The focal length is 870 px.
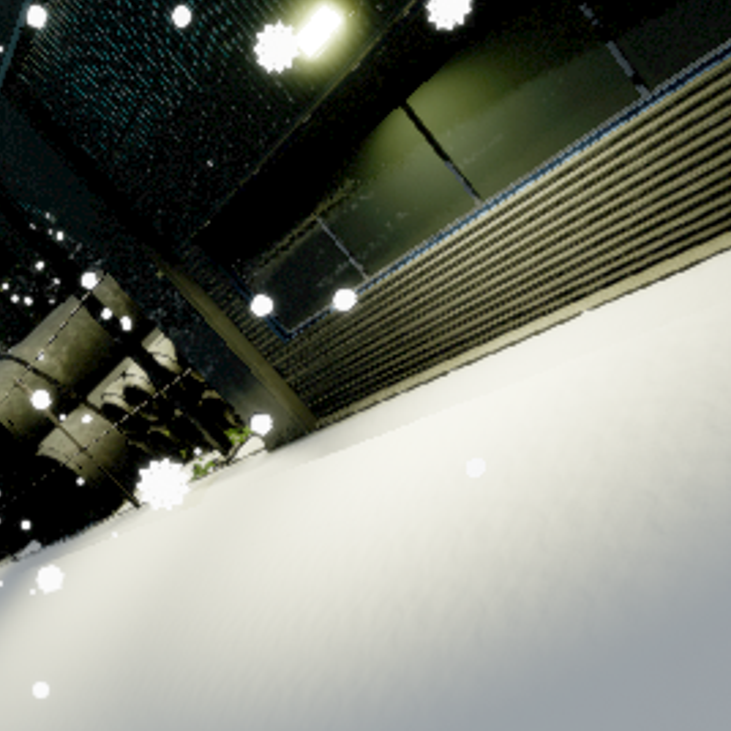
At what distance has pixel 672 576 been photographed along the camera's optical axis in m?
3.76

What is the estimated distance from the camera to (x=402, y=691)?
4222mm

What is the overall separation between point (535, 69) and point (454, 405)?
8.30 feet

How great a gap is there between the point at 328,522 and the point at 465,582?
7.91 ft

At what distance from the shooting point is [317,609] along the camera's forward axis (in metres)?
5.74

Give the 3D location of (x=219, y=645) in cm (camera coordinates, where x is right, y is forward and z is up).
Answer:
(-109, 638, -213)

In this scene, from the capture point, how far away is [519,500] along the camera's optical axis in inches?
204

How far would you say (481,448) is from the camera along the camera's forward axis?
6205 mm

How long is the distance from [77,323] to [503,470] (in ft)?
46.7

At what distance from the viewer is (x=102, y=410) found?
659 inches

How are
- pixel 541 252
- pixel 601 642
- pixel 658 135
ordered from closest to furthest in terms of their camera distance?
pixel 601 642 < pixel 658 135 < pixel 541 252

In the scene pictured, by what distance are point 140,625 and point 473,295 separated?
4.39 m

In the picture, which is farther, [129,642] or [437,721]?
[129,642]

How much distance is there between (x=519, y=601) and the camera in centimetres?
426

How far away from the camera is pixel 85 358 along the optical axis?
17.8 m

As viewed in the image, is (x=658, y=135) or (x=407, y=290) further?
(x=407, y=290)

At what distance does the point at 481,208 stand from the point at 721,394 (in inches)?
135

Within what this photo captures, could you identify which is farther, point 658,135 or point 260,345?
point 260,345

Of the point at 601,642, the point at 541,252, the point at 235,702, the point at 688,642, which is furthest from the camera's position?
the point at 541,252

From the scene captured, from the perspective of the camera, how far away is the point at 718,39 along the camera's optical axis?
6.33 metres

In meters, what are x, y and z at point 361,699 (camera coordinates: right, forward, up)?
(0.00, 4.38, -1.73)

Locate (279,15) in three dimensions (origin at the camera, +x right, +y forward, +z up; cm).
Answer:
(-76, 755, 262)

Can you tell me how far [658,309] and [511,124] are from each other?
1.77 metres
